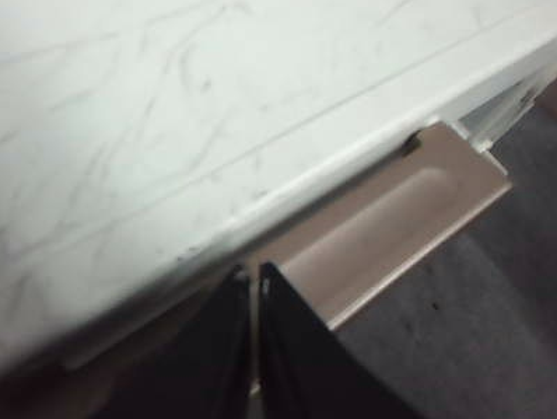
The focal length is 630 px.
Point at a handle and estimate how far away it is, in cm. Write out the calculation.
Location: (392, 222)
Opposite edges: (351, 189), (412, 265)
Size in the image = sqrt((412 - 351)^2 + (265 - 189)^2) = 97 px
Actual size: about 2.3 cm
Distance = focal length * actual size / size in the image = 630 * 2.3 / 97 = 14.9 cm
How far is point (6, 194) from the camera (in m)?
0.120
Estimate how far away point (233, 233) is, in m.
0.131
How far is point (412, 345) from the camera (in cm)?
34.9
